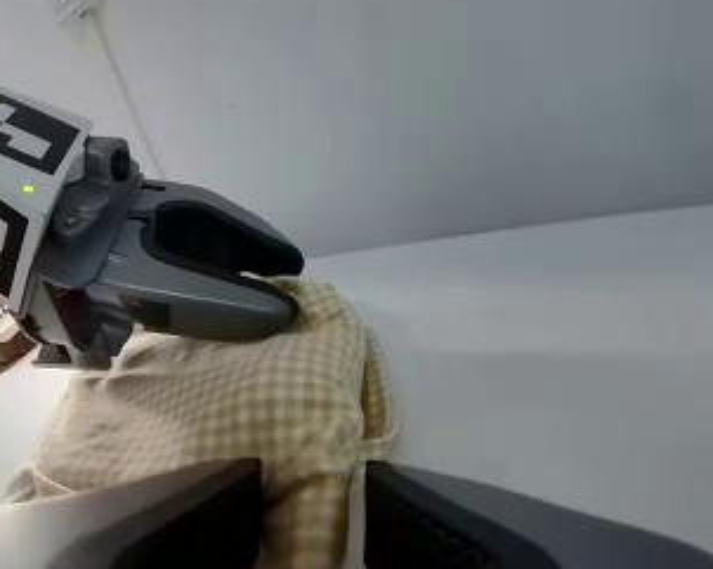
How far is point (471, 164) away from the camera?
39.3cm

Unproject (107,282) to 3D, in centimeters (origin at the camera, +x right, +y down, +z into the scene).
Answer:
(-11.5, -0.2, 14.3)

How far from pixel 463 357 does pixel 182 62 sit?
49.9 cm

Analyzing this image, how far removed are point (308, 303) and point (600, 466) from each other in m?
0.154

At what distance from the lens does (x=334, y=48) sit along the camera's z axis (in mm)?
362

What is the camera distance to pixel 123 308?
0.155 m

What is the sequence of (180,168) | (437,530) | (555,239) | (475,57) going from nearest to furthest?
(437,530), (555,239), (475,57), (180,168)

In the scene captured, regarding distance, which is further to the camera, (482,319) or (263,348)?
(482,319)

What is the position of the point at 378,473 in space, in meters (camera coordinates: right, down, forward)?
(0.007, 0.050, 0.087)

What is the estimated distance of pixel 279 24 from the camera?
1.178ft

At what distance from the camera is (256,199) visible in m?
0.487

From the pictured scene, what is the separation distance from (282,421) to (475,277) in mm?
194

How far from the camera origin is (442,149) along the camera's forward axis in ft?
1.289

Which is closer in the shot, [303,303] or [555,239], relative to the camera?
[303,303]

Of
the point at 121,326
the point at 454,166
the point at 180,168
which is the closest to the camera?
the point at 121,326

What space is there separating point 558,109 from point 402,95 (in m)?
0.169

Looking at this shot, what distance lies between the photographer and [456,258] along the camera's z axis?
0.991 ft

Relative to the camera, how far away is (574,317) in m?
0.187

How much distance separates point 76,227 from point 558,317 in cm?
25.7

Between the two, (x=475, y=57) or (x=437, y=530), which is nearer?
(x=437, y=530)

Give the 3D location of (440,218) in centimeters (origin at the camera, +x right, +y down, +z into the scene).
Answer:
(10.3, -8.1, 43.2)

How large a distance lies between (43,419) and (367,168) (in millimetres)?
464

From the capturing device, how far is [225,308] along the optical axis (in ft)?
0.545
